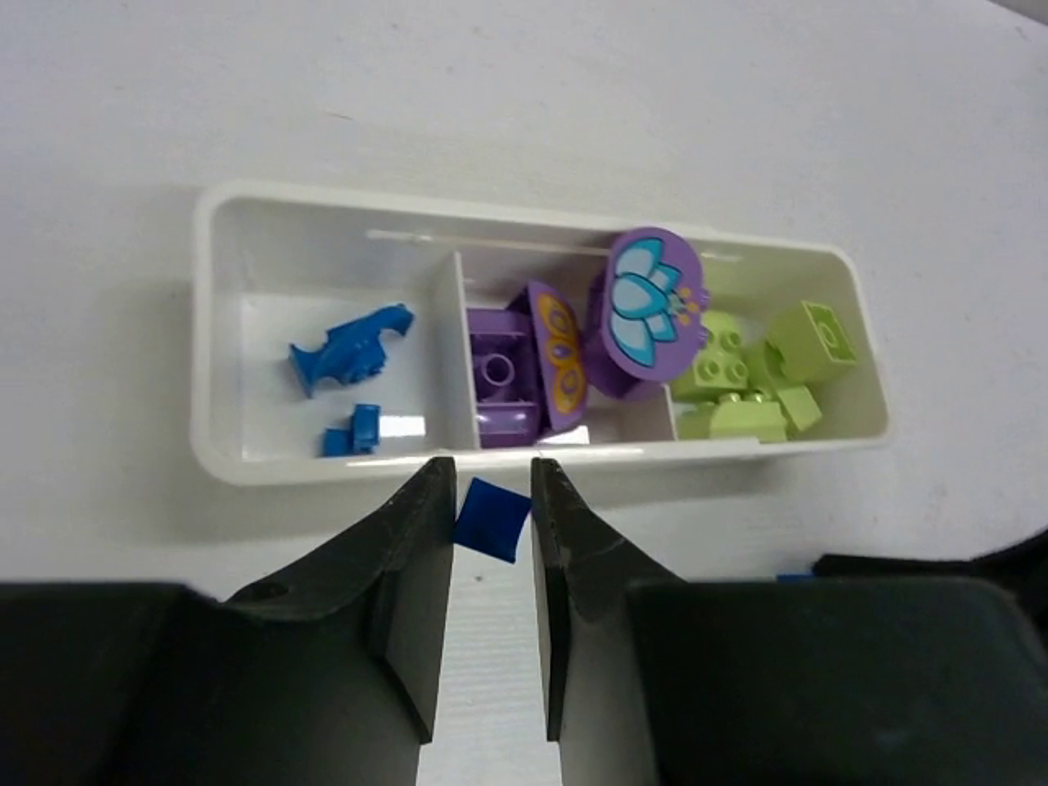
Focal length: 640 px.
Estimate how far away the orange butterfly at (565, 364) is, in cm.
26.7
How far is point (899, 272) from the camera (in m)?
0.42
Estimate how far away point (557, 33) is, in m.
0.36
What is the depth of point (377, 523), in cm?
10.2
